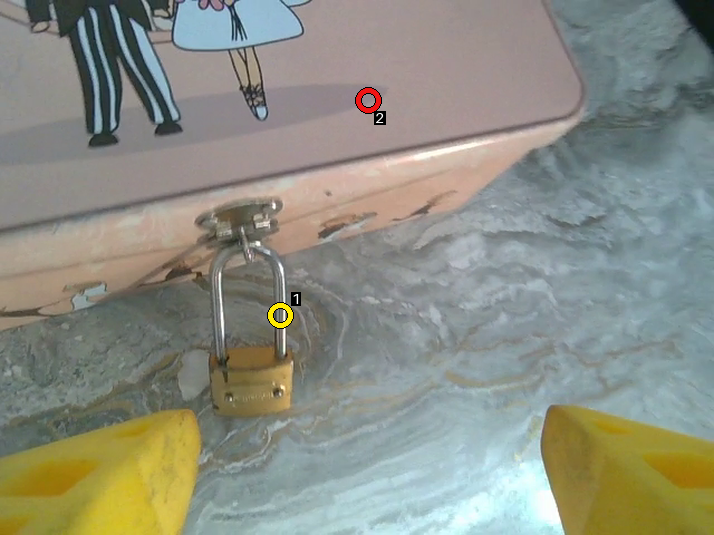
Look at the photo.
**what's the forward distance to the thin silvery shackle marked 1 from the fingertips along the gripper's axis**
6.3 cm

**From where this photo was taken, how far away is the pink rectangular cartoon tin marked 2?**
12.4 cm

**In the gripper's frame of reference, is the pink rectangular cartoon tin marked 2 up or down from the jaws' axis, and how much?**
up by 6.1 cm

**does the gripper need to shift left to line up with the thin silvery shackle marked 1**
yes

